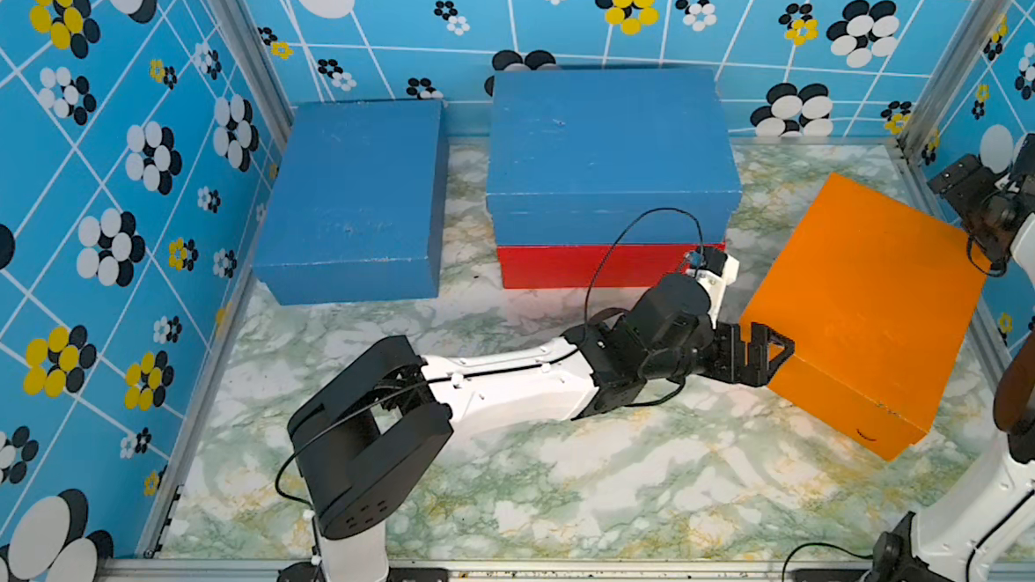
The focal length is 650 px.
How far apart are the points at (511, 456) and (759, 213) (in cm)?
58.1
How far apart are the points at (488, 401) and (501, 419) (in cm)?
3.5
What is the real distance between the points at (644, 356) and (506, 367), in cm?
15.3
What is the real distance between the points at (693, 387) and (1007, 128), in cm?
64.2
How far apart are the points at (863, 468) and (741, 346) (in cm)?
31.0
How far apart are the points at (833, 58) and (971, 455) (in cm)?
64.1
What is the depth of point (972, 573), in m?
0.615
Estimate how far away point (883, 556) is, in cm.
67.9
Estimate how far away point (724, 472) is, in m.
0.852
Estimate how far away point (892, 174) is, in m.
1.182
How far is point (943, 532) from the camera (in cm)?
61.3
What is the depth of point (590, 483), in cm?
84.3
